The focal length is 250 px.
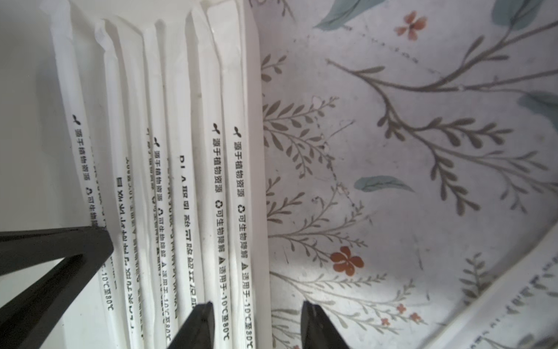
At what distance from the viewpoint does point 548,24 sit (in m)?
0.103

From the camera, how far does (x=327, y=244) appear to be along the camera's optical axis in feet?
0.420

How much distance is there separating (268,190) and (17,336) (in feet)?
0.393

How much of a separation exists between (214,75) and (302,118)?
5.0 centimetres

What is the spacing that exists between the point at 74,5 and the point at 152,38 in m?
0.044

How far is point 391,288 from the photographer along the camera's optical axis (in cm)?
12.3

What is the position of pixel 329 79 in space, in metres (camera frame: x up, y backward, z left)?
(0.042, -0.121, -0.023)

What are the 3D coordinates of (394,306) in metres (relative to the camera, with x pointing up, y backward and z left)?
(-0.059, -0.123, -0.055)

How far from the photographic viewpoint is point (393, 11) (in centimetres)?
11.4

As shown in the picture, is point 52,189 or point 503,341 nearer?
point 503,341

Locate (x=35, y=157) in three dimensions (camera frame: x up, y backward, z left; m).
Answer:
(0.011, -0.154, 0.168)

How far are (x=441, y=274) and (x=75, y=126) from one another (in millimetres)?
202

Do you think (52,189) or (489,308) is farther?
(52,189)

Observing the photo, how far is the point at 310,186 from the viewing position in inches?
5.02

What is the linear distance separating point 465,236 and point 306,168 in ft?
0.240

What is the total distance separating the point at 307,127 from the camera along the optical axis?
125mm

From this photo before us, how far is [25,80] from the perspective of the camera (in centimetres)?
14.7

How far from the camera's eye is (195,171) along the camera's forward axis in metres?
0.134

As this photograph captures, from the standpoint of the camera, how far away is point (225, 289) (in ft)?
0.451

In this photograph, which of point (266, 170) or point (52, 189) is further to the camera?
point (52, 189)

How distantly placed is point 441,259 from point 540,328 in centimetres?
4.3
